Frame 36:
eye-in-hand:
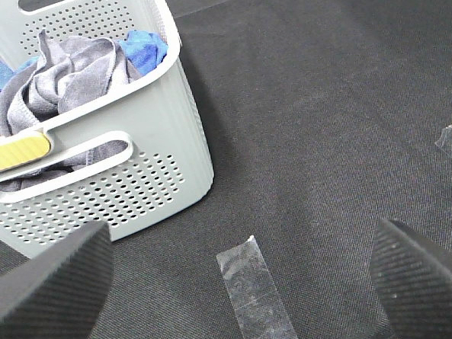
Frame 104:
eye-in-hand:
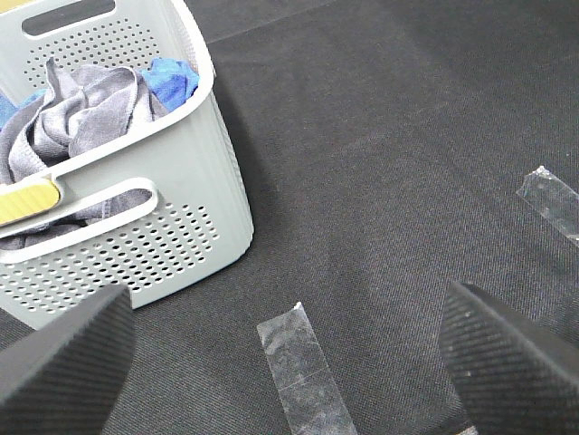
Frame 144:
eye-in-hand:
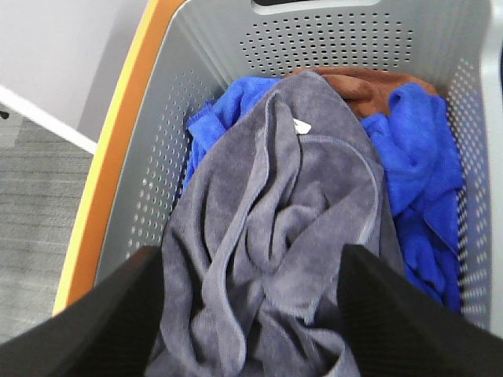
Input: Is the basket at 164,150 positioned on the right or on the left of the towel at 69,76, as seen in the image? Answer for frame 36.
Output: right
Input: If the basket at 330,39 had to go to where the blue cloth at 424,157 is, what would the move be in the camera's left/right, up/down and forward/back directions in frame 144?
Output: right by 6.3 centimeters, down by 11.9 centimeters, back by 6.7 centimeters
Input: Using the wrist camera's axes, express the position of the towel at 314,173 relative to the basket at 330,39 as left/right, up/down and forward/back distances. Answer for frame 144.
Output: left by 2.6 centimeters, down by 13.1 centimeters, back by 6.4 centimeters
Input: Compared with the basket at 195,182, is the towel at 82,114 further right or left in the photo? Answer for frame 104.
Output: left
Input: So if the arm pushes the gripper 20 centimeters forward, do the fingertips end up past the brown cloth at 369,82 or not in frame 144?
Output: no
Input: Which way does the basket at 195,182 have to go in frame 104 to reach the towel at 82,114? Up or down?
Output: up
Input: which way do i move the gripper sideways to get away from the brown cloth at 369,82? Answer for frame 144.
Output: left
